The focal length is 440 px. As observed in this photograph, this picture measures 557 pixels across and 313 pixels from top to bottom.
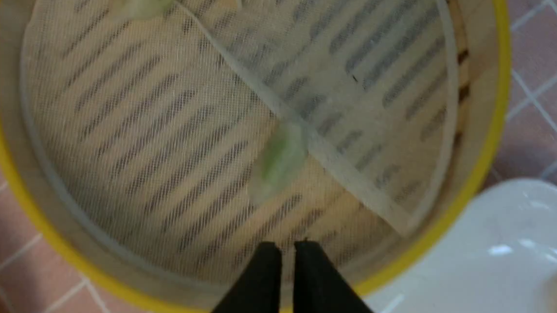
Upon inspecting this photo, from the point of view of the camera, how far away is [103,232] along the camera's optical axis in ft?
0.724

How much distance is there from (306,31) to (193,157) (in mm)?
96

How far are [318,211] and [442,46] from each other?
0.116 metres

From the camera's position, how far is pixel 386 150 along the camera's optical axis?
0.790 feet

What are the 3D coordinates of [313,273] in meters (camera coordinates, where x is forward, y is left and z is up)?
(0.094, -0.008, -0.025)

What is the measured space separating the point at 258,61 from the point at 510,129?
0.159m

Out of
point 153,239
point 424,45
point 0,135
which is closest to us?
point 0,135

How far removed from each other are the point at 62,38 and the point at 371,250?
0.205 metres

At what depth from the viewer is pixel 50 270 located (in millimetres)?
268

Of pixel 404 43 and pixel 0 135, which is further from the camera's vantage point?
pixel 404 43

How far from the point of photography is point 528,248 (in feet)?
0.832

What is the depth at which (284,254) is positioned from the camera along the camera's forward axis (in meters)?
0.234

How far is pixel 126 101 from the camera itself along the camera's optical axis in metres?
0.248

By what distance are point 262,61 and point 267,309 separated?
190mm

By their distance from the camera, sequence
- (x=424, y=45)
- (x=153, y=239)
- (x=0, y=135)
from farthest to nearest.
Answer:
(x=424, y=45) → (x=153, y=239) → (x=0, y=135)

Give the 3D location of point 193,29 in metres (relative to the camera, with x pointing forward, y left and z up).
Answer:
(0.256, 0.049, 0.073)

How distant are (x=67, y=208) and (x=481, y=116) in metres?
0.208

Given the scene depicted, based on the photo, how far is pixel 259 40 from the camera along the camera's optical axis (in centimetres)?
25.4

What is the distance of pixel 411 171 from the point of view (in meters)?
0.236

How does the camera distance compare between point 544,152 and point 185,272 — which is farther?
point 544,152

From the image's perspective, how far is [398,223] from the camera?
0.747 ft

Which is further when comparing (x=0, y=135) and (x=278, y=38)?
(x=278, y=38)

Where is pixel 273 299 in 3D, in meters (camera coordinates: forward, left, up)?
(0.086, 0.001, -0.028)
